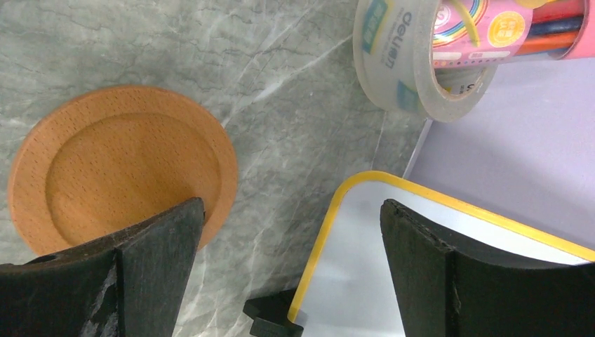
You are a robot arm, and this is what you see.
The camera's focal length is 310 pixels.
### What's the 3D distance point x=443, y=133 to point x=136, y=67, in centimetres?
28.8

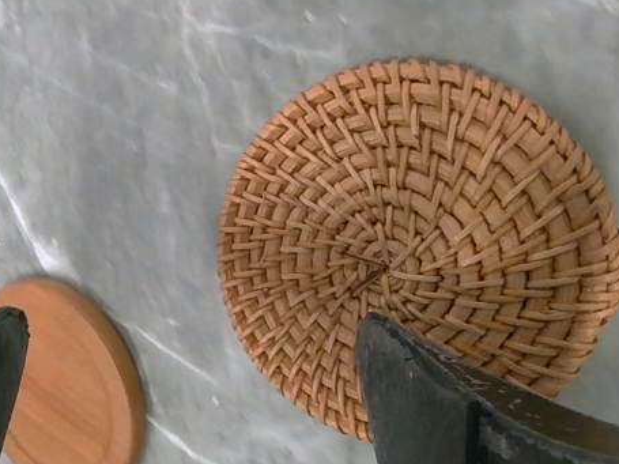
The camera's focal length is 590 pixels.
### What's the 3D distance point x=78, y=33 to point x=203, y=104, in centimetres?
5.5

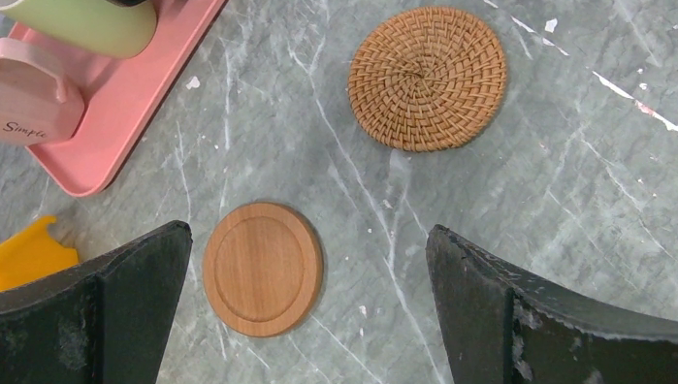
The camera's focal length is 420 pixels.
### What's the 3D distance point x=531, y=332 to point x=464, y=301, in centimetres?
3.5

